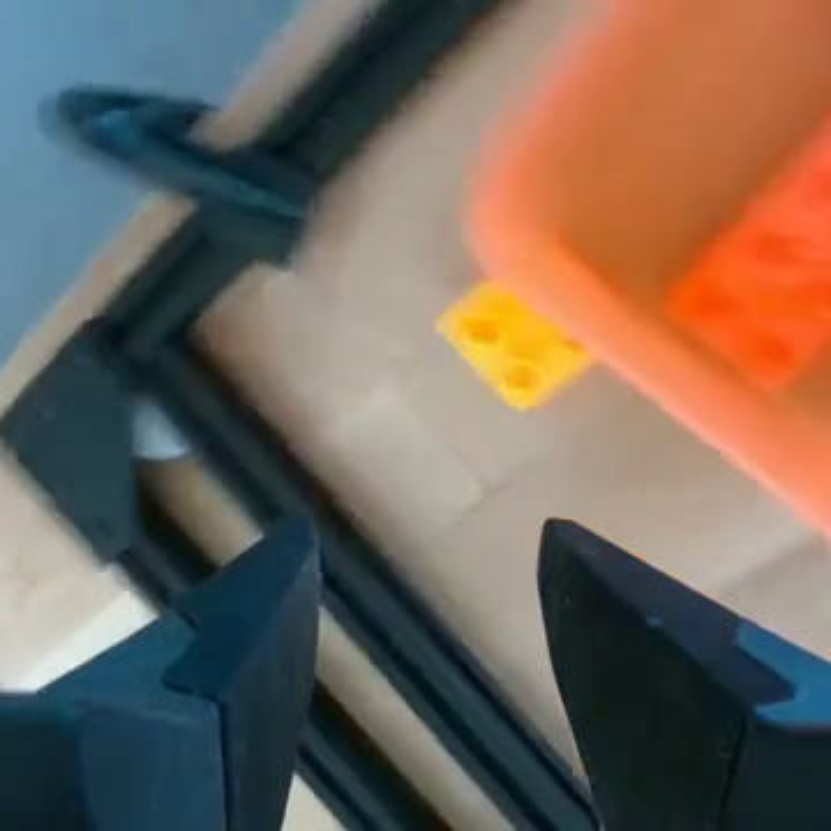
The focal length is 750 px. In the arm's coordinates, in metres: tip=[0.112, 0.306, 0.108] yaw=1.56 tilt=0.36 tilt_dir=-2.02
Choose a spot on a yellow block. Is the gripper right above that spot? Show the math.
Yellow block: at (513, 345)
Where the gripper would land: (524, 415)
Error right in the picture ≈ -0.001 m
Error up in the picture ≈ 0.022 m
Picture right, in the arm's axes = (cos(yaw), sin(yaw)) = (cos(1.56), sin(1.56)) = (0.011, 1.000)
Picture up, in the arm's axes = (-sin(yaw), cos(yaw)) = (-1.000, 0.011)
Move = error right * picture right + error up * picture up = -0.001 * (0.011, 1.000) + 0.022 * (-1.000, 0.011) = (-0.022, -0.001) m
Target = tip + move = (0.112, 0.306) + (-0.022, -0.001) = (0.090, 0.305) m
Length of the move = sqrt((-0.022)^2 + (-0.001)^2) = 0.022 m
Lined up (within 0.02 m)? 0.022 >= 0.02, so no
